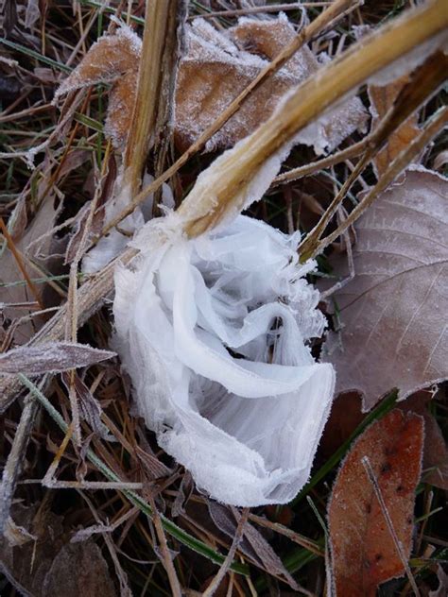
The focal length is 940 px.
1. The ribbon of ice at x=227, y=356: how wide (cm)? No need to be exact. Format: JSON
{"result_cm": 6}
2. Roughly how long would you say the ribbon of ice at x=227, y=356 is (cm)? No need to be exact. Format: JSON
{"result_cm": 10}
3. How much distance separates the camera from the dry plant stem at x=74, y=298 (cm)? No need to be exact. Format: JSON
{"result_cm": 31}
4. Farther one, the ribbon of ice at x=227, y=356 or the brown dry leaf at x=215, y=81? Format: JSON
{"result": "brown dry leaf"}
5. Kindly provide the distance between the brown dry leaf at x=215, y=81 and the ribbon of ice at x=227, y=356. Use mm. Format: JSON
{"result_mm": 108}
